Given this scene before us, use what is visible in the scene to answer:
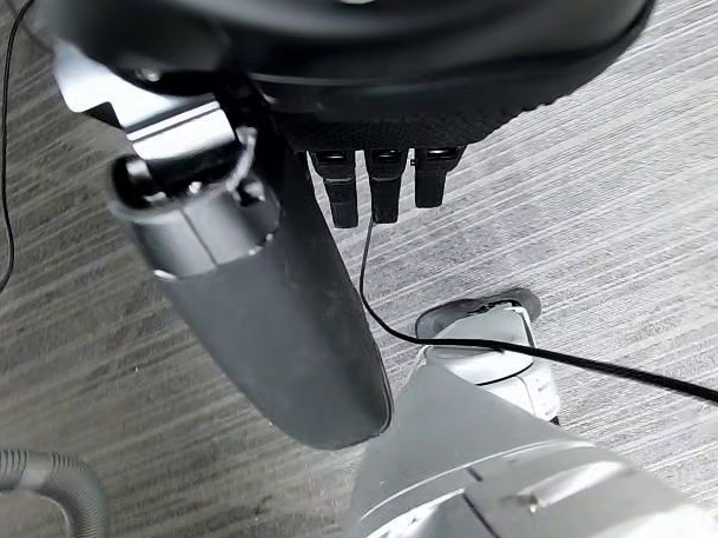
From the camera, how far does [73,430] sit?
0.640 m

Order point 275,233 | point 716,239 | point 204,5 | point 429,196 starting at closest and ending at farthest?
point 204,5
point 275,233
point 429,196
point 716,239

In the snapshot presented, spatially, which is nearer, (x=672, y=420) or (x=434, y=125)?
(x=434, y=125)

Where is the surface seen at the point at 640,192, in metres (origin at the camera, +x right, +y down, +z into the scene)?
(0.424, -0.115, 0.534)

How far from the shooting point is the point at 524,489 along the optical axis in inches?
5.14

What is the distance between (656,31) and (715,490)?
2.309 feet

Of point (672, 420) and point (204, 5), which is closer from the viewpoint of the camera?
point (204, 5)

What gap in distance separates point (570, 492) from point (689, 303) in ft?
1.922

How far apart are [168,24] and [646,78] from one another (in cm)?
71.5

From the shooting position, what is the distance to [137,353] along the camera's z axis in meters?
0.624

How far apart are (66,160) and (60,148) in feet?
0.081

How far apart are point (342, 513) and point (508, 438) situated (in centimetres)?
54.1

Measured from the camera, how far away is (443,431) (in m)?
0.195

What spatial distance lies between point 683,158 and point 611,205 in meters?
0.121

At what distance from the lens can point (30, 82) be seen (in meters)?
0.647

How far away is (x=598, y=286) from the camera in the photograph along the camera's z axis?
1.781 feet

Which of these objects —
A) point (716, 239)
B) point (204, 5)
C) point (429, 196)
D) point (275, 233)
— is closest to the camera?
point (204, 5)

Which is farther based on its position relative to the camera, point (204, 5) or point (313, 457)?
point (313, 457)

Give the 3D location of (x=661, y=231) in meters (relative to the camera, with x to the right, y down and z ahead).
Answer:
(0.455, -0.057, 0.531)

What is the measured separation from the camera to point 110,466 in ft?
2.074

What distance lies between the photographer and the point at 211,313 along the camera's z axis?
0.222 ft

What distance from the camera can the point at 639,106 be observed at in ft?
1.749

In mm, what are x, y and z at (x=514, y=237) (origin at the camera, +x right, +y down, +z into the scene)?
(244, -50, 556)
